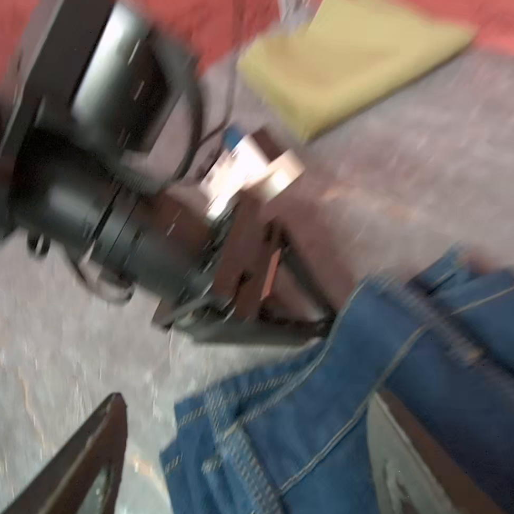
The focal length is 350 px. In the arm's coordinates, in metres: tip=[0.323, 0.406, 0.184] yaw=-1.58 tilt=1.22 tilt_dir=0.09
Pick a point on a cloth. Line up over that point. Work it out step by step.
Cloth: pixel (453, 394)
Where the gripper would land: (308, 489)
Offset right in the picture ≈ 0.082 m
Offset up in the picture ≈ 0.035 m
Picture right, in the arm's axes = (cos(yaw), sin(yaw)) = (cos(-1.58), sin(-1.58)) = (-0.009, -1.000)
Picture up, in the arm's axes = (-sin(yaw), cos(yaw)) = (1.000, -0.009)
Move = offset right · picture right + offset up · picture up = 0.082 · (-0.009, -1.000) + 0.035 · (1.000, -0.009) = (0.034, -0.082) m
Target = tip + move = (0.323, 0.406) + (0.034, -0.082) = (0.357, 0.324) m
Length of the move = √(0.034² + (-0.082)²) = 0.089 m
Lined up already (within 0.02 m)? 0.089 ≥ 0.02, so no
